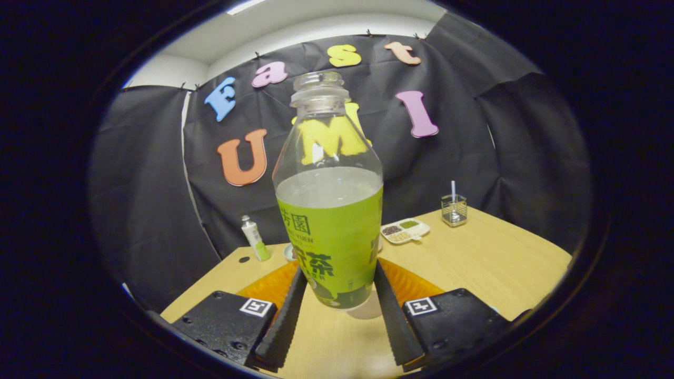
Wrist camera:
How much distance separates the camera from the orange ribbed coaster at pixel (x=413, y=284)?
About 9.3 cm from the camera.

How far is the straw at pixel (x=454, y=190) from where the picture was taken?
I'd say 52.7 cm.

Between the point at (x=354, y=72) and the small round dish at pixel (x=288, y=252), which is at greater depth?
The point at (x=354, y=72), by depth.

